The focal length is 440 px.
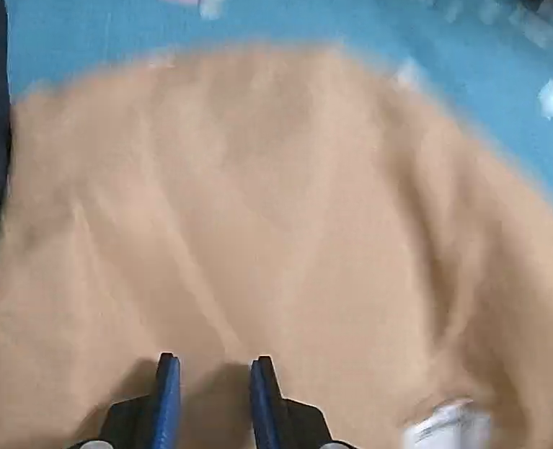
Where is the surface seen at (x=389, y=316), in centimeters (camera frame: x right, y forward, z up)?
(4.7, 17.3, -3.6)

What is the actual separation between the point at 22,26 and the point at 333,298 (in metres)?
0.350

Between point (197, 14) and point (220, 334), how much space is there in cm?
36.3

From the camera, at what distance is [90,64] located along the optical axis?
31.6cm

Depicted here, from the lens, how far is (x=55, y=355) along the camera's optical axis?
136mm

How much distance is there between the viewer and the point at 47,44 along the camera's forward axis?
0.313 m

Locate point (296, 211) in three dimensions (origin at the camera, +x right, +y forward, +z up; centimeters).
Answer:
(0.8, 18.5, 0.5)

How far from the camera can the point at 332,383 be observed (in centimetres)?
14.8

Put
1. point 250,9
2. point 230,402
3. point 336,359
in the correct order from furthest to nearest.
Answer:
point 250,9 → point 336,359 → point 230,402

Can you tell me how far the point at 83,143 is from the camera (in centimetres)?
19.2

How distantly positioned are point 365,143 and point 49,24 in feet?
0.978

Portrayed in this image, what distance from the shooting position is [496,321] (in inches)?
7.00

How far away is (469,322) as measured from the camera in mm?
182

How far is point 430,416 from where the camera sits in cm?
16.1

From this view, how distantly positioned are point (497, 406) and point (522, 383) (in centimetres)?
1.5

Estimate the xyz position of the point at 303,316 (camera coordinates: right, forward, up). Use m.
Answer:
(0.010, 0.159, -0.033)

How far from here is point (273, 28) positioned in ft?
1.438

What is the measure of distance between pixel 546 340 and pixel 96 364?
0.190 metres

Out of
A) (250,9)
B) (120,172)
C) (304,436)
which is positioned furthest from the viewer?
(250,9)

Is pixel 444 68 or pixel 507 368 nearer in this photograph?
pixel 507 368

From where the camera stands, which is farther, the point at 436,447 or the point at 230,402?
the point at 436,447

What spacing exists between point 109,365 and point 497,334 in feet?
0.526

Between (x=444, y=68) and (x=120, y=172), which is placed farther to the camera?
(x=444, y=68)
